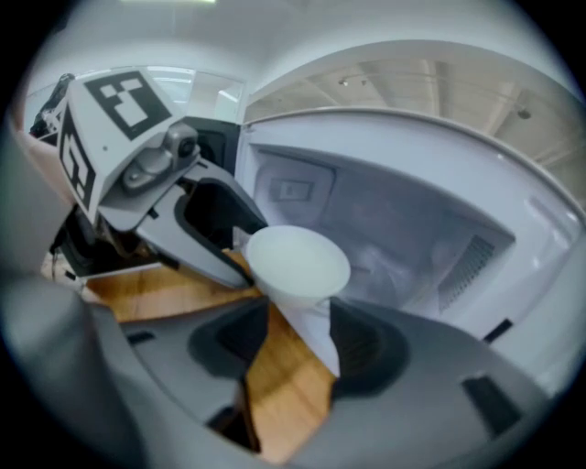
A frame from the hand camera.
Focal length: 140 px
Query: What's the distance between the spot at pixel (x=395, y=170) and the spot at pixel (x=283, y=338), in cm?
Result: 22.7 cm
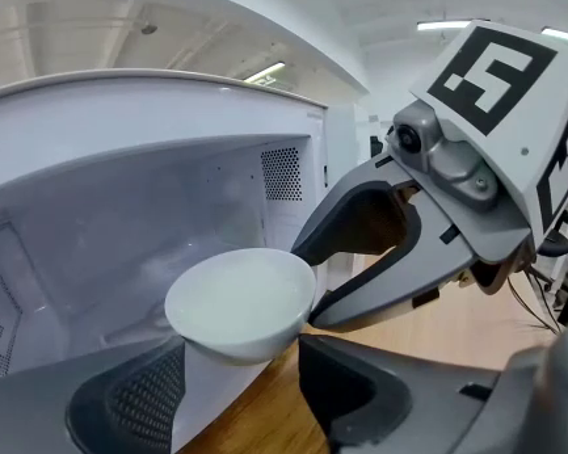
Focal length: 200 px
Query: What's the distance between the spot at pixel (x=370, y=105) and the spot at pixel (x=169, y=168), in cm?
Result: 497.7 cm
